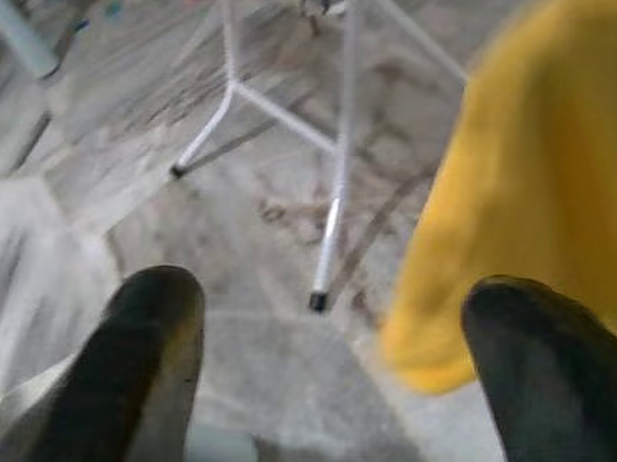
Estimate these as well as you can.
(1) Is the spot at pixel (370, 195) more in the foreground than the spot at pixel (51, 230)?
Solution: Yes.
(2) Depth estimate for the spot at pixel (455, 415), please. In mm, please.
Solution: 754mm.
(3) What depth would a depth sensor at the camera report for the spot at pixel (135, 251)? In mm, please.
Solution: 1110mm.
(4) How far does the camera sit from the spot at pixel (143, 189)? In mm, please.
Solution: 1205mm.
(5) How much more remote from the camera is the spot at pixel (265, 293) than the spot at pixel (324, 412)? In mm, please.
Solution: 144mm.
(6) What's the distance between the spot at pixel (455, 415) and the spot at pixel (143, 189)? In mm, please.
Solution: 766mm.
